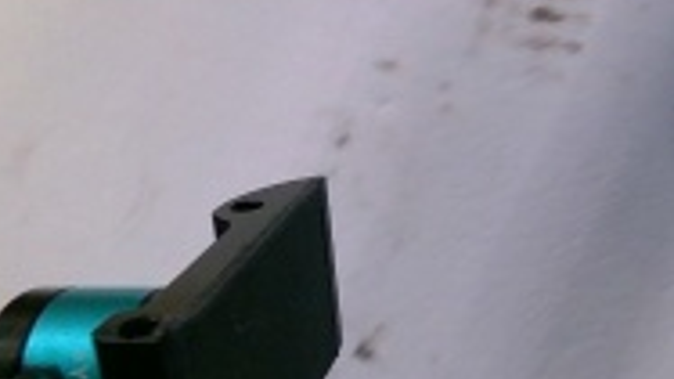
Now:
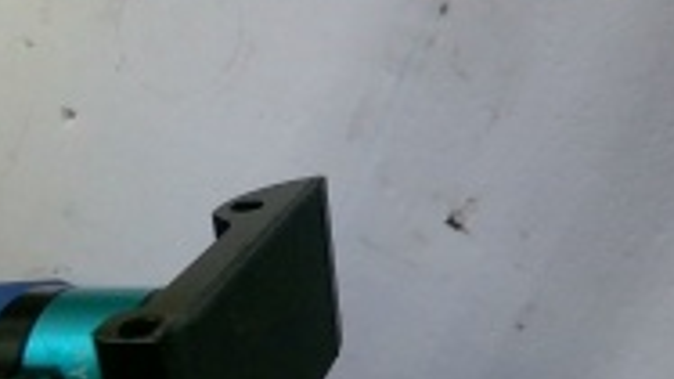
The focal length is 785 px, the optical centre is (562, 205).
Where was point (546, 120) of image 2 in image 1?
[449, 242]
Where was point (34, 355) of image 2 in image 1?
on the gripper
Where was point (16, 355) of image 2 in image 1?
on the gripper
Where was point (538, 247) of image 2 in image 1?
[450, 371]
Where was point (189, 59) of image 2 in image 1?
[92, 208]
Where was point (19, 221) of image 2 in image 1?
out of view
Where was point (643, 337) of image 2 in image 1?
out of view
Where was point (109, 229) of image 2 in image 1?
out of view
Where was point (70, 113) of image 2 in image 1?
out of view
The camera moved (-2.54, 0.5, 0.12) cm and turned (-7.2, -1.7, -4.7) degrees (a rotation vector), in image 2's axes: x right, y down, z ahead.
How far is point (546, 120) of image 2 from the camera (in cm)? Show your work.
Same point in image 1: (449, 242)
Lens distortion: small
Without the rotation = (449, 242) rotated by (7.2, 1.7, 4.7) degrees = (474, 135)
Disparity in x = 474 - 546 = -72 px
Pixels from centre = 474 - 562 = -88 px
Depth = (focal length × move right - pixels from centre × move ahead) / disparity = (785 × (-2.54) - (-88) × 0.12) / (-72) = (-1993.9 - (-10.56)) / (-72) = -1983.34 / (-72) = 27.5 cm
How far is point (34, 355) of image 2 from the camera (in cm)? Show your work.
Same point in image 1: it moves with the camera, so can't triangulate
Depth by eye ≈ 7.5 cm
